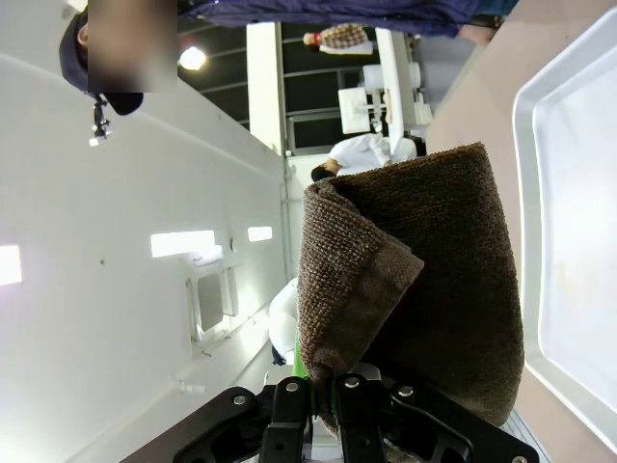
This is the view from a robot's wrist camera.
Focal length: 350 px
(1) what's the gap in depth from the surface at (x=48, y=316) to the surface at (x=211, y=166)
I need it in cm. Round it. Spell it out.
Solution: Two hundred fourteen centimetres.
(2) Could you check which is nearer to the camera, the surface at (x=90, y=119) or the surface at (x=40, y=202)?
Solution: The surface at (x=40, y=202).
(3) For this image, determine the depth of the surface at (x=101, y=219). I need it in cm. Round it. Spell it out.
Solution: One hundred ninety-seven centimetres.
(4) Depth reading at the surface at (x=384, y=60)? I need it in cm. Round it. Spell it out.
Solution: One hundred ninety-eight centimetres.
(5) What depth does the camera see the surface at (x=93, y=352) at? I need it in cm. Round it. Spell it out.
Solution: One hundred seventy-five centimetres.
